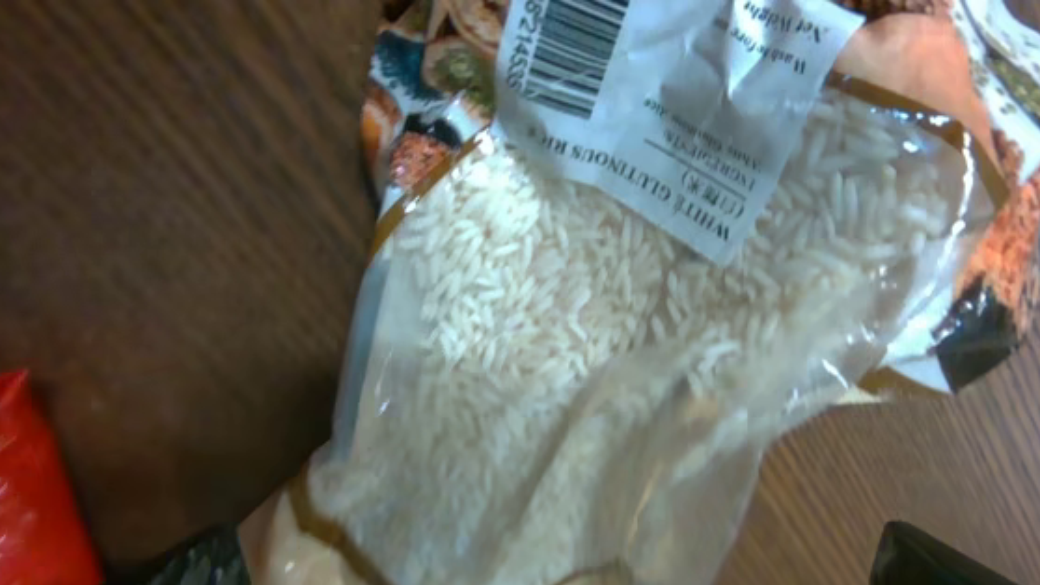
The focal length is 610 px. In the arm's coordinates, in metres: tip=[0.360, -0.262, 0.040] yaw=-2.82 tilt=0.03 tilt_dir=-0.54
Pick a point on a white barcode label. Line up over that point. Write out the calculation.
White barcode label: pixel (656, 90)
Where the gripper would land: (564, 481)
Error right in the image ≈ 0.014 m
Error up in the image ≈ 0.067 m
Image right, in the arm's axes = (cos(yaw), sin(yaw)) = (cos(-2.82), sin(-2.82)) = (-0.949, -0.316)
Image up, in the arm's axes = (-sin(yaw), cos(yaw)) = (0.316, -0.949)
Move = error right × image right + error up × image up = 0.014 × (-0.949, -0.316) + 0.067 × (0.316, -0.949) = (0.008, -0.068) m
Target = tip + move = (0.360, -0.262) + (0.008, -0.068) = (0.368, -0.330) m
Length of the move = √(0.008² + (-0.068)²) = 0.068 m
Lined up to begin with (within 0.02 m)? 0.068 ≥ 0.02, so no
